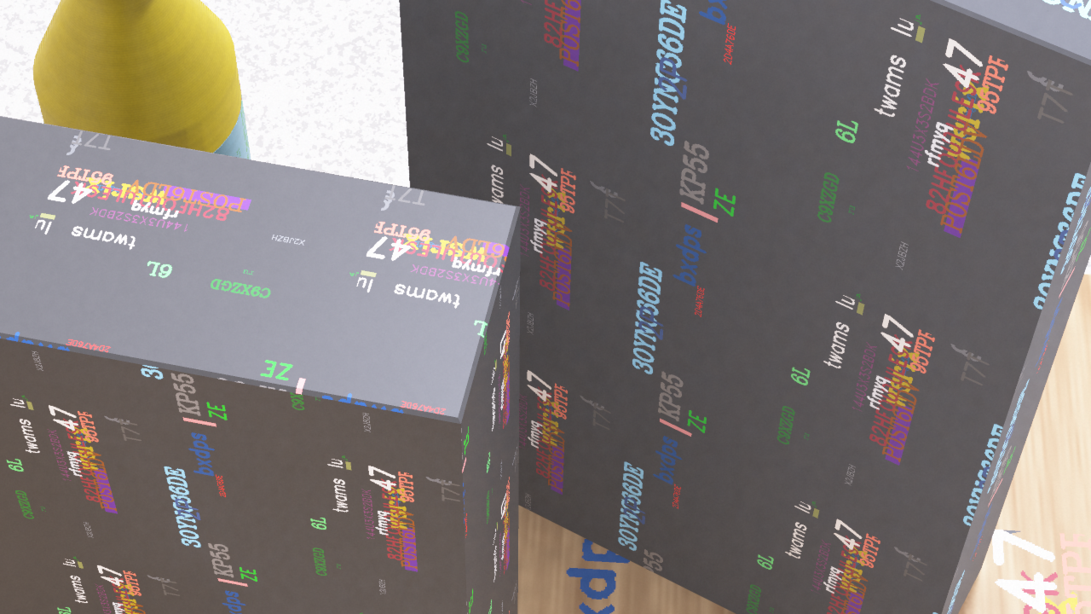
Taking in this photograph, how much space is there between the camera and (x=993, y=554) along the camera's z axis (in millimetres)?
760

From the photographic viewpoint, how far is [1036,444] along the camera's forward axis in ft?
2.574

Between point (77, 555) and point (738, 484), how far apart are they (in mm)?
231

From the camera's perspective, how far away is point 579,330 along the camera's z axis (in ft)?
2.184

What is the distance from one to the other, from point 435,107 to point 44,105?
14.3 cm

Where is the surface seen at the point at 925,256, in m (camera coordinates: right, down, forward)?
(0.093, -0.012, 0.558)

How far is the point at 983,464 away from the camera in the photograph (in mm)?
611

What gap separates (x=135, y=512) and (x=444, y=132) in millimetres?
170

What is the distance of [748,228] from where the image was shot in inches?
23.11

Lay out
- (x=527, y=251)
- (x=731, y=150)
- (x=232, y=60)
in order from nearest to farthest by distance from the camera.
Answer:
(x=731, y=150) → (x=527, y=251) → (x=232, y=60)

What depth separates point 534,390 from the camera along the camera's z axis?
705 millimetres

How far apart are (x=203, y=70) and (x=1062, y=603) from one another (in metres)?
0.326

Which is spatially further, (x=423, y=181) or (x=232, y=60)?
(x=232, y=60)

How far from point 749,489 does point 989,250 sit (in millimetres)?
160

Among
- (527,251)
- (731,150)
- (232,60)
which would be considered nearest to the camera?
(731,150)

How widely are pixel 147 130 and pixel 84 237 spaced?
0.740 ft

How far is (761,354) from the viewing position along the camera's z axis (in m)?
0.626

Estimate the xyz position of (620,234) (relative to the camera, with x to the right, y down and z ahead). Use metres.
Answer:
(0.020, -0.020, 0.619)

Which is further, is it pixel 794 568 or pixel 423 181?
pixel 794 568

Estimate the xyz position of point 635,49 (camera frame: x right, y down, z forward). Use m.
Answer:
(0.022, -0.063, 0.557)

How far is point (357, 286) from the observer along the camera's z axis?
45.8cm

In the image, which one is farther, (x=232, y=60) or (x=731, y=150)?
(x=232, y=60)

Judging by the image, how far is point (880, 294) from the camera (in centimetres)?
57.9
